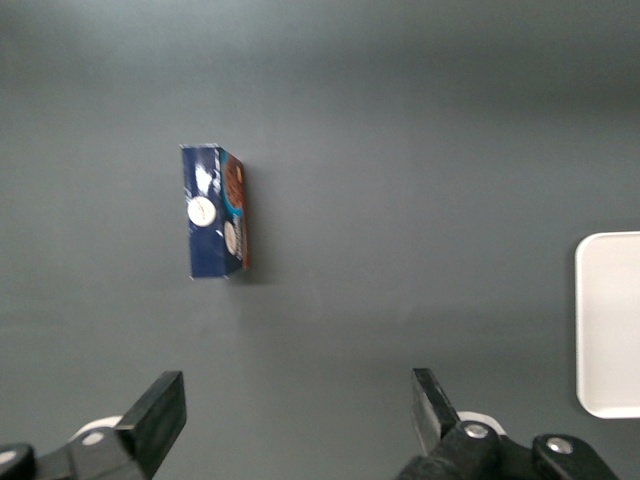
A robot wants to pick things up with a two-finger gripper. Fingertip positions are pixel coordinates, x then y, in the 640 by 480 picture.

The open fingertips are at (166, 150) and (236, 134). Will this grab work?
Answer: No

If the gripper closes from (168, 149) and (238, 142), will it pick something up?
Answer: No

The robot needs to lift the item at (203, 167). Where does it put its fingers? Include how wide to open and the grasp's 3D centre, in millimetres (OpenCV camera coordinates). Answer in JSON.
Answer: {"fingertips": [[178, 215], [247, 206]], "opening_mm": 83, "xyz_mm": [-129, -40, 456]}

